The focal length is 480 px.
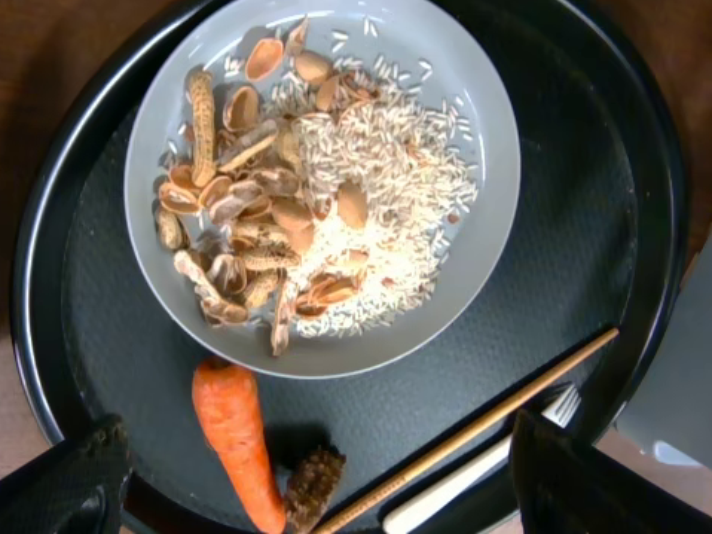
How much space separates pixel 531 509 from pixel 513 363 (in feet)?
0.759

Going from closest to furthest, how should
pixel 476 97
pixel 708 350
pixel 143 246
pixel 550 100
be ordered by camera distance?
pixel 143 246 → pixel 476 97 → pixel 550 100 → pixel 708 350

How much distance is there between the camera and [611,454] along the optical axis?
0.377m

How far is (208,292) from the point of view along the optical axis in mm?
227

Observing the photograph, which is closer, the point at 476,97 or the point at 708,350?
the point at 476,97

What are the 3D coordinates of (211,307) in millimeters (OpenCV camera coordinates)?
(-70, 19, 230)

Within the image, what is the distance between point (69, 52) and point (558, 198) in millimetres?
254

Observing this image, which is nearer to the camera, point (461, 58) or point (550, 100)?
point (461, 58)

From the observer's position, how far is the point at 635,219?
0.299m

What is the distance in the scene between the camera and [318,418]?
286mm

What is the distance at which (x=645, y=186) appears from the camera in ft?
0.951

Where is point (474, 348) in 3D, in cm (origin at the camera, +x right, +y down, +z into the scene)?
(7.1, 5.0, 29.8)

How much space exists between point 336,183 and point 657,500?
0.565ft

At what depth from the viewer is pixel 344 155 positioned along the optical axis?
0.708 feet

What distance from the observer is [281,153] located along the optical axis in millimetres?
206

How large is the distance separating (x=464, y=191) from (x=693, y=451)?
0.766 ft

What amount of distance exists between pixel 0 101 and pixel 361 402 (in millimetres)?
236

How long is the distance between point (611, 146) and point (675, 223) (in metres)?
0.064

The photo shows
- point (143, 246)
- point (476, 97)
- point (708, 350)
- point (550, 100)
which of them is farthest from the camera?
point (708, 350)

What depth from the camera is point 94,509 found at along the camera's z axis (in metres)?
0.079

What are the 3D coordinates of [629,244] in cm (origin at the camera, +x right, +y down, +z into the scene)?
(16.6, -1.4, 30.4)

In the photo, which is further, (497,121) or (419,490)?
(419,490)

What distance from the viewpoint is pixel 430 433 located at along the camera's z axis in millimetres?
311
